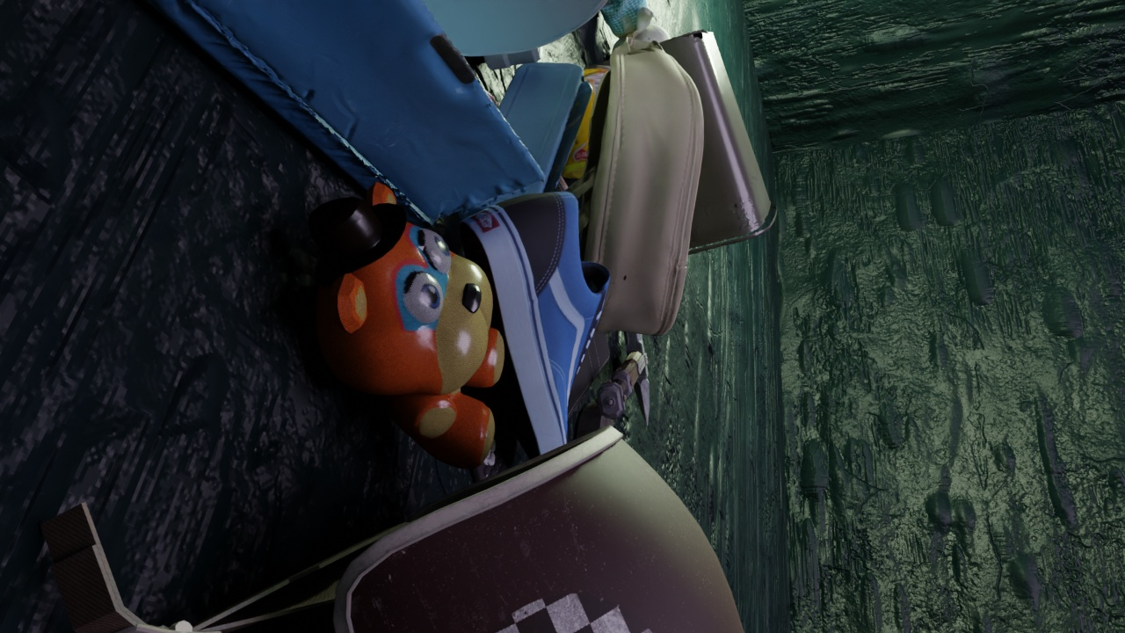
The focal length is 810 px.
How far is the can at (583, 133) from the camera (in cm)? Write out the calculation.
Edge pixels: (597, 65), (570, 180)
Actual size parallel to the image plane ≈ 12.1 cm
Apparent size = √((597 − 570)² + (180 − 65)²) = 118 px
Distance = focal length × actual size / apparent size = 810 × 12.1 / 118 = 83.1 cm
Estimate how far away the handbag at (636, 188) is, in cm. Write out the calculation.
Edge pixels: (657, 45), (629, 331)
Actual size parallel to the image plane ≈ 25.4 cm
Apparent size = √((657 − 629)² + (331 − 45)²) = 287 px
Distance = focal length × actual size / apparent size = 810 × 25.4 / 287 = 71.7 cm
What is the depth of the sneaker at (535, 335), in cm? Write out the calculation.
Edge pixels: (513, 198), (564, 445)
Actual size parallel to the image plane ≈ 18.1 cm
Apparent size = √((564 − 513)² + (445 − 198)²) = 252 px
Distance = focal length × actual size / apparent size = 810 × 18.1 / 252 = 58.2 cm
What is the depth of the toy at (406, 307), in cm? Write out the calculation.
Edge pixels: (322, 205), (480, 465)
Actual size parallel to the image plane ≈ 17.0 cm
Apparent size = √((480 − 322)² + (465 − 205)²) = 304 px
Distance = focal length × actual size / apparent size = 810 × 17.0 / 304 = 45.3 cm
